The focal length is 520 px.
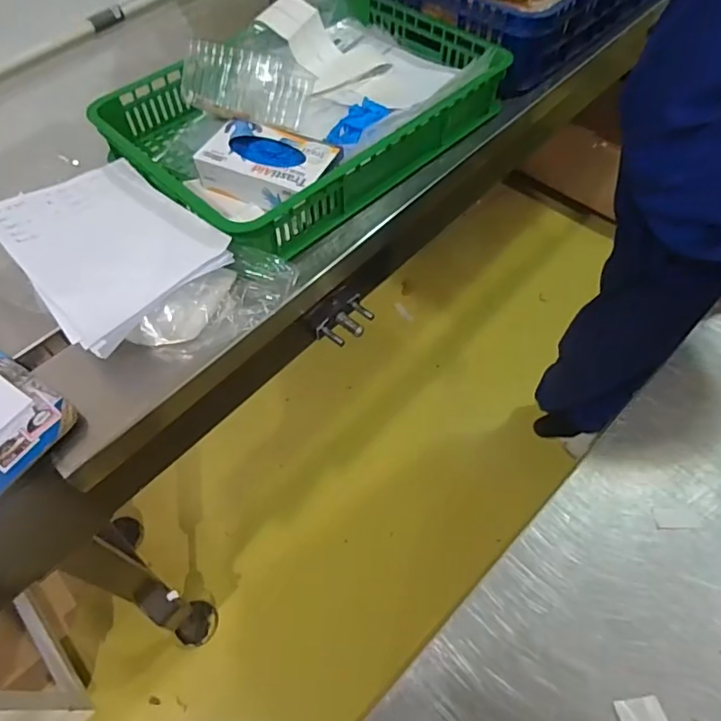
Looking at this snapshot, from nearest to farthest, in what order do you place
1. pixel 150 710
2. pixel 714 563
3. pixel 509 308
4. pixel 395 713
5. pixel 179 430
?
pixel 395 713 < pixel 714 563 < pixel 179 430 < pixel 150 710 < pixel 509 308

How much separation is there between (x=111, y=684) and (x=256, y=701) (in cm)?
33.4

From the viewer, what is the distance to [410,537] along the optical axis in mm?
1392

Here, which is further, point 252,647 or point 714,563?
point 252,647

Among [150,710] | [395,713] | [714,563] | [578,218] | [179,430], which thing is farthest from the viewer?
[578,218]

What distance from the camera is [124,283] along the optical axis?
2.145ft

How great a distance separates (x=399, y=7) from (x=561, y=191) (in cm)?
117.1

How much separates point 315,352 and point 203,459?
1.501 feet

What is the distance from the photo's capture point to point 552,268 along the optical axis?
1.872m

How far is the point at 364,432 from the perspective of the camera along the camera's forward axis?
162.9cm

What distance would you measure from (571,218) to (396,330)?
0.836m

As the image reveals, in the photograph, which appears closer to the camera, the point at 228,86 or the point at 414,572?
the point at 228,86

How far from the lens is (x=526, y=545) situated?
57.9 cm

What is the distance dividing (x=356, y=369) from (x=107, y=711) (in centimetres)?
105.7

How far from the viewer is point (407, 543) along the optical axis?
1.384m

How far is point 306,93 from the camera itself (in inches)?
33.94

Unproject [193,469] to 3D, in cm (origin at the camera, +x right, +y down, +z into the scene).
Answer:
(-47.4, 30.7, 148.0)

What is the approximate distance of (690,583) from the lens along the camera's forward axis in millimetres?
553

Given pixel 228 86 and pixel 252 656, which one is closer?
pixel 228 86

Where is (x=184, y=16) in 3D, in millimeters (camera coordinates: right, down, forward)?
(-509, -996, 1476)

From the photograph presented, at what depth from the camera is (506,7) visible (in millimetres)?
858

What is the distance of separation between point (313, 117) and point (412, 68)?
0.218 metres

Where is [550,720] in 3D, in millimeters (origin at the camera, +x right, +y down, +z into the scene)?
(173, 329, 495)
